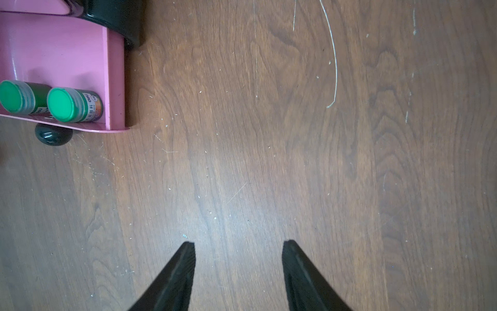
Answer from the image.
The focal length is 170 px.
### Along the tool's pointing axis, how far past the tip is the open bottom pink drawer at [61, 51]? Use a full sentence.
For the fingertips to be even with the open bottom pink drawer at [61, 51], the arm must advance 0.18 m.

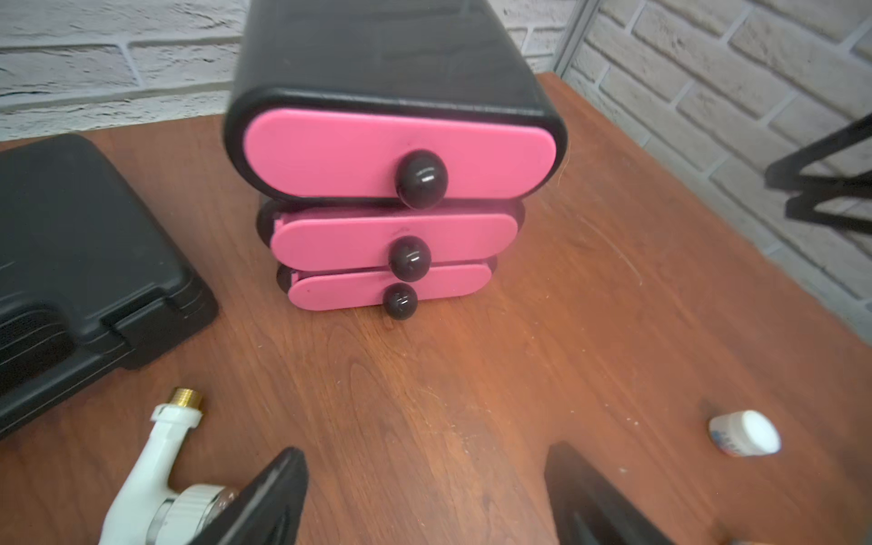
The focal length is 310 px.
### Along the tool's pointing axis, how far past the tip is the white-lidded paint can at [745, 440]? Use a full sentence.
For the fingertips to be even with the white-lidded paint can at [745, 440], the arm must advance 0.11 m.

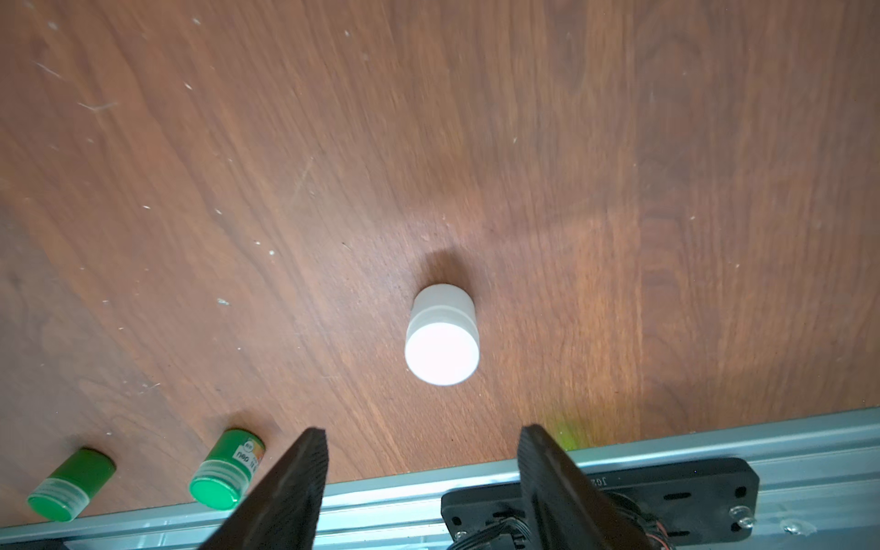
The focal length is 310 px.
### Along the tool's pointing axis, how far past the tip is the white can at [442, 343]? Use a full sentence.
For the fingertips to be even with the white can at [442, 343], the arm must advance 0.04 m.

